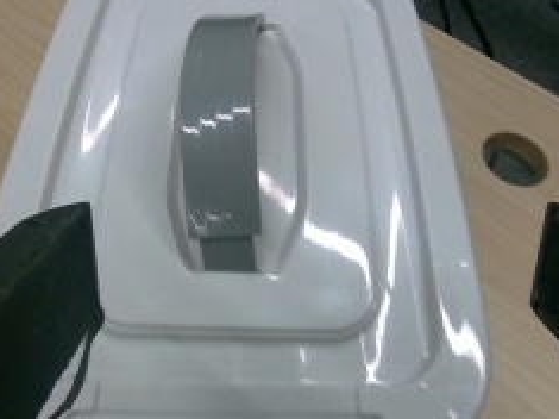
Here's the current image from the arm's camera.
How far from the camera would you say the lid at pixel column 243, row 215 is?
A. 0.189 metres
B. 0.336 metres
A. 0.189 metres
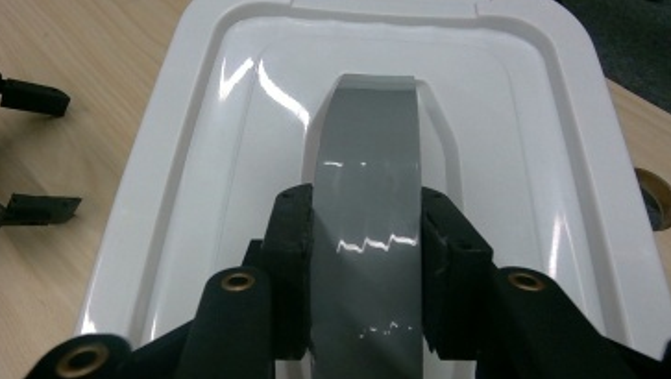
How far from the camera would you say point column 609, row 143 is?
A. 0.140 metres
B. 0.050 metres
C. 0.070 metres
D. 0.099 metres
A. 0.140 metres
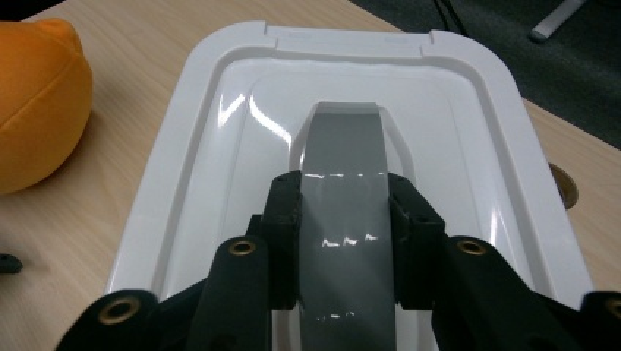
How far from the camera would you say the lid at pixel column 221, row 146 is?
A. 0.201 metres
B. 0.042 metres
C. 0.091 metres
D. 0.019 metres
A. 0.201 metres
